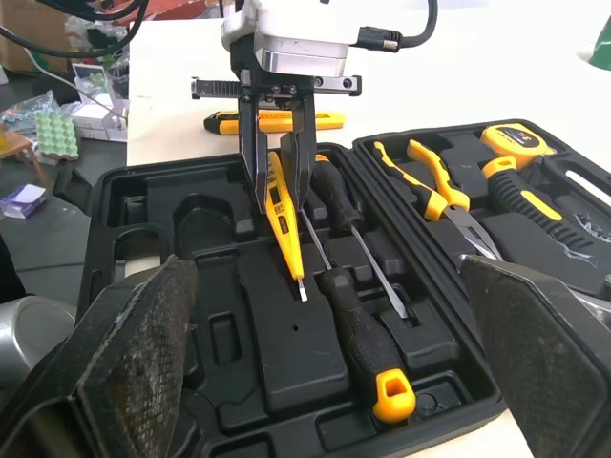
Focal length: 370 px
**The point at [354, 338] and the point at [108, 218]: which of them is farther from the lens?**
the point at [108, 218]

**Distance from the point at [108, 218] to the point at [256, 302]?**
0.120 m

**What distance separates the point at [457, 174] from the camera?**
0.290 m

